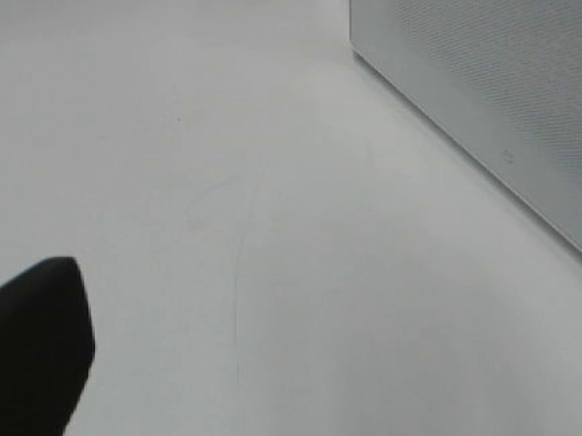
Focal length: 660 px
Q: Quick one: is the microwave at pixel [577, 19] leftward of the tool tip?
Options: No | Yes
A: No
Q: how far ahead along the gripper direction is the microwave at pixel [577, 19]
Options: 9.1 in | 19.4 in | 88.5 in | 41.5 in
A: 9.1 in
